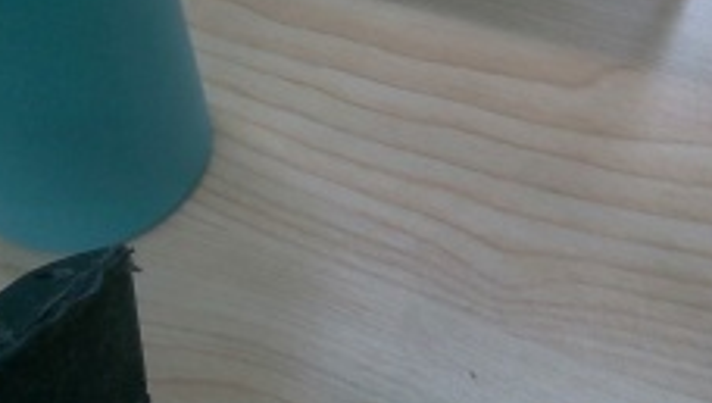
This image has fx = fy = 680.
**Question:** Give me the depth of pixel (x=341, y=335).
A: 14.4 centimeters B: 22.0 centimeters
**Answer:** A

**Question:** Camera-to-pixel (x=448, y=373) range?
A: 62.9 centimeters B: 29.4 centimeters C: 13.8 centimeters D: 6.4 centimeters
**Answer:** C

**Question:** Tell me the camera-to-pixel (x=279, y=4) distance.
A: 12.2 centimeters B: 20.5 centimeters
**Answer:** B

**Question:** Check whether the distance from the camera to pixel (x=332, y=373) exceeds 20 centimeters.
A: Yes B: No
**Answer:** B

